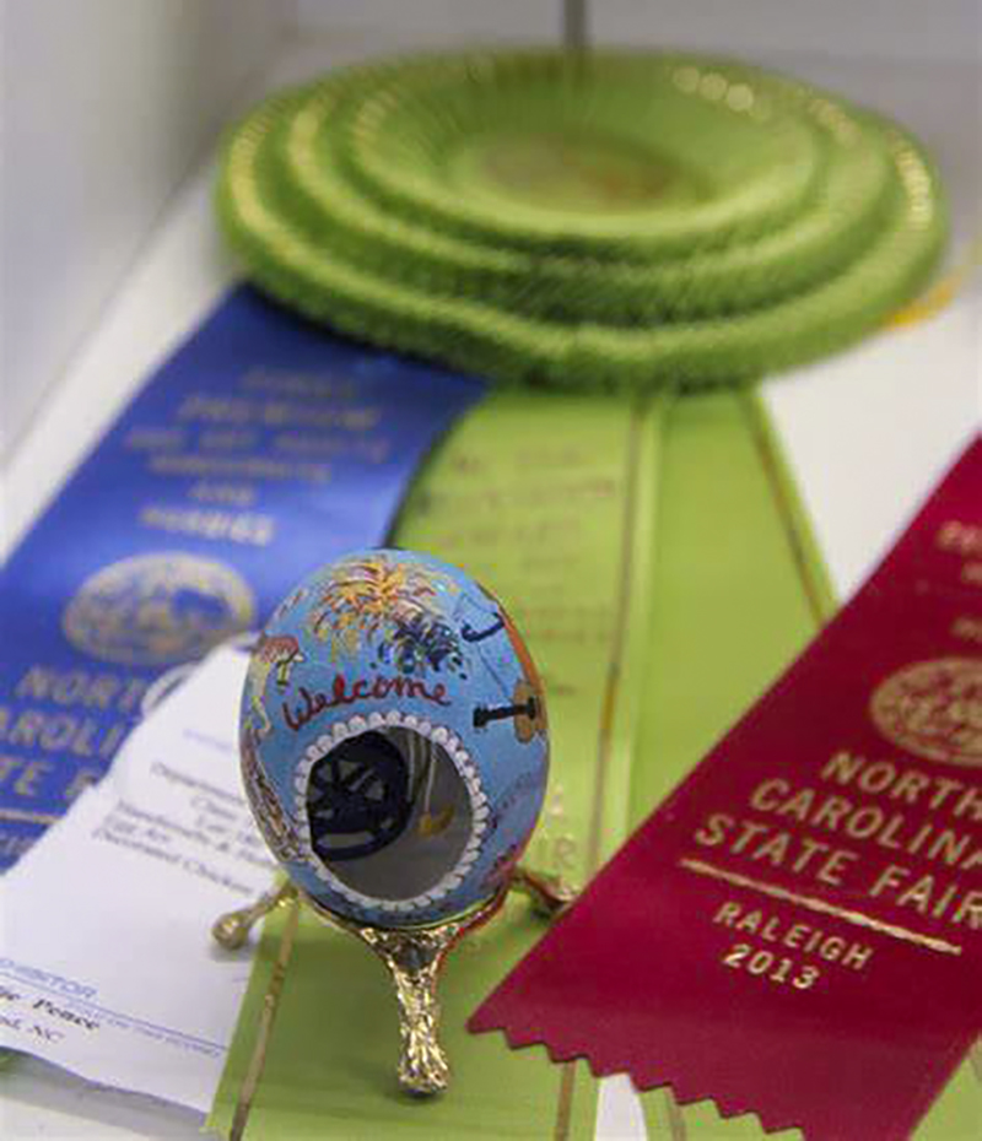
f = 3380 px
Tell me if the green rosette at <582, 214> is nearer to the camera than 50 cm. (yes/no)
no
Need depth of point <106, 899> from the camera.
approx. 51.0 cm
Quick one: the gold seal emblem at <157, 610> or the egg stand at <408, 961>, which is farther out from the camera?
the gold seal emblem
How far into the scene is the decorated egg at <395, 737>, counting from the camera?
approx. 46.4 cm
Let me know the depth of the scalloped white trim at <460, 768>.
approx. 46.6 cm
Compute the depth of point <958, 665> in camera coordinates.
approx. 56.8 cm
